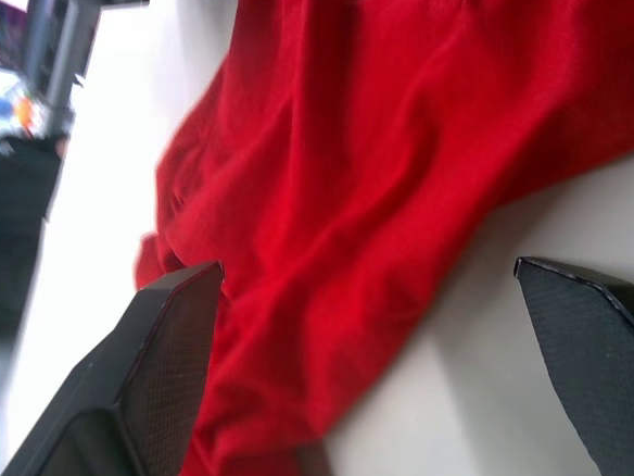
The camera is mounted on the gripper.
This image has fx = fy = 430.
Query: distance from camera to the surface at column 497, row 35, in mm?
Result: Along the camera's viewing axis, the surface at column 497, row 35 is 91 mm out.
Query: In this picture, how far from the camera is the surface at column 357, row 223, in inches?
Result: Looking through the camera, the surface at column 357, row 223 is about 4.5 in away.
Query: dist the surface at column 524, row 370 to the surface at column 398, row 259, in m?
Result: Taking depth into account, the surface at column 524, row 370 and the surface at column 398, row 259 are 0.037 m apart.
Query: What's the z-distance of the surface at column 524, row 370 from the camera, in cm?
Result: The distance between the lens and the surface at column 524, row 370 is 9.3 cm.
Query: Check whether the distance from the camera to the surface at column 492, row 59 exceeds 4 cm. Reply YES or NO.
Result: YES
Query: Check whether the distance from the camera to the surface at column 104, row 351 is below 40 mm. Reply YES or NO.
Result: NO
